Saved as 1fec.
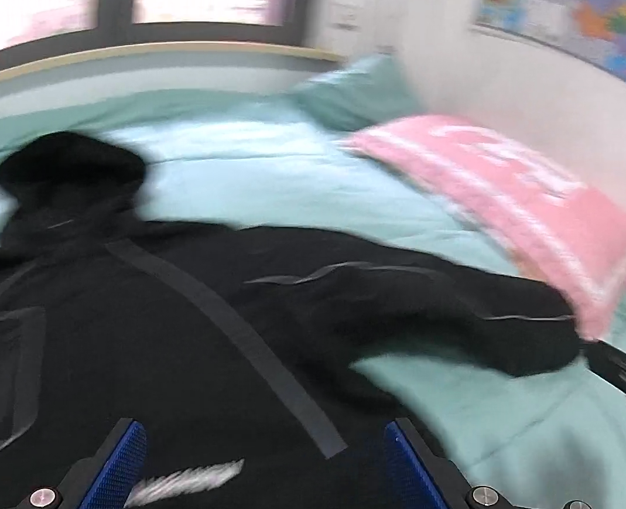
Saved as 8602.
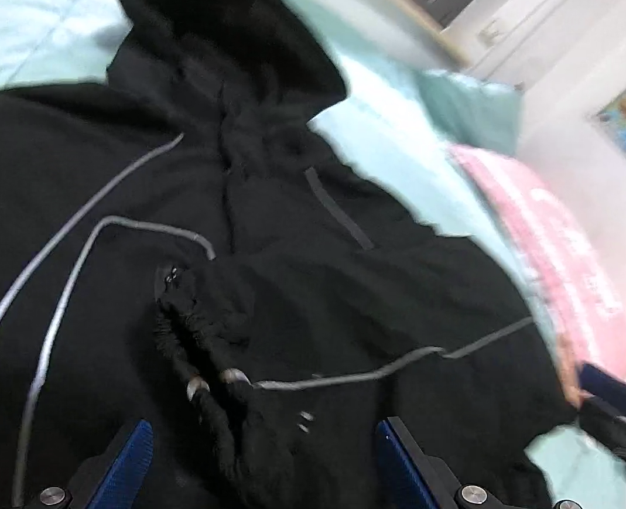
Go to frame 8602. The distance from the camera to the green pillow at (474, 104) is 31.3 inches.
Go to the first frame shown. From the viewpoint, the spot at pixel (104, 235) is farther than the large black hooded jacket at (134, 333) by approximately 4.3 inches.
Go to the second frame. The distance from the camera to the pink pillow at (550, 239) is 25.2 inches.
